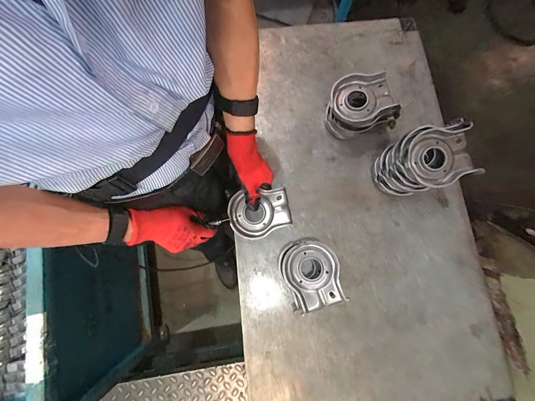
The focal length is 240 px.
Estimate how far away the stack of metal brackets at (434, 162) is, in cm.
47.2
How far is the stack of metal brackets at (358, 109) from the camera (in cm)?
51.8
